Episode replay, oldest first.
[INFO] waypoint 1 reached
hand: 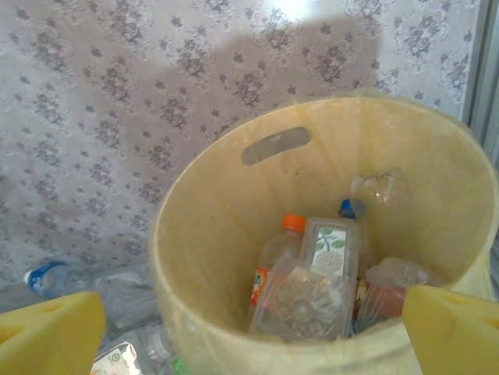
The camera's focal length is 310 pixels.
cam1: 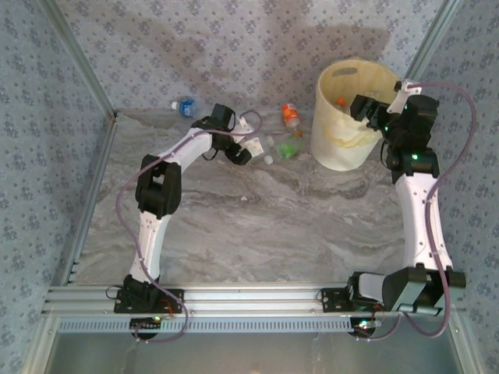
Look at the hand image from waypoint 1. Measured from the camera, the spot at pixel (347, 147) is 35.3 cm away.
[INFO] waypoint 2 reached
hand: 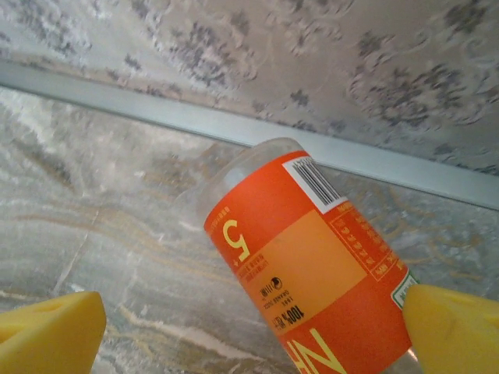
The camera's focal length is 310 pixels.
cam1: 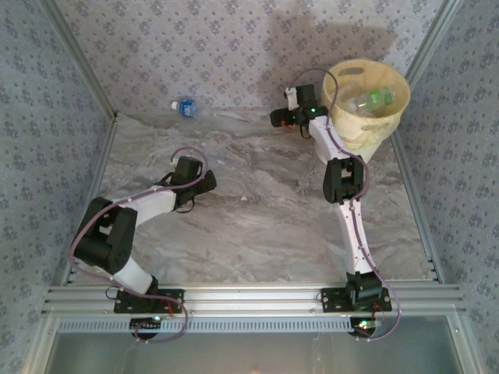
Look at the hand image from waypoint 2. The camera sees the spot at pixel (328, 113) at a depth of 18.2 cm.
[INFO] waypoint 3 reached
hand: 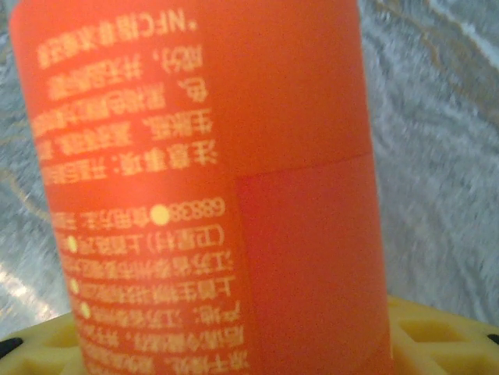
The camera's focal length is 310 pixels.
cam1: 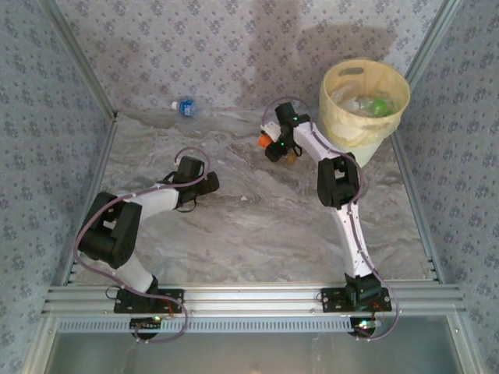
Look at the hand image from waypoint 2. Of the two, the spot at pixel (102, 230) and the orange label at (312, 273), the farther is the spot at pixel (102, 230).
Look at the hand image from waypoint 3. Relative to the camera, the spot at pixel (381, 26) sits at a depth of 9.2 cm.
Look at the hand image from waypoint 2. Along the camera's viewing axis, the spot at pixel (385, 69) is 14.0 cm out.
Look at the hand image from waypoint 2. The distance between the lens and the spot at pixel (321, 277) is 10.1 cm.
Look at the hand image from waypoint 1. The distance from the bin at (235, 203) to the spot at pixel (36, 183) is 39.9 cm.
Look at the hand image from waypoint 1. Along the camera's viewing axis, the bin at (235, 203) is 37.2 cm out.
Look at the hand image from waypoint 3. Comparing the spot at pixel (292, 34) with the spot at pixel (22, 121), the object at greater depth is the spot at pixel (22, 121).
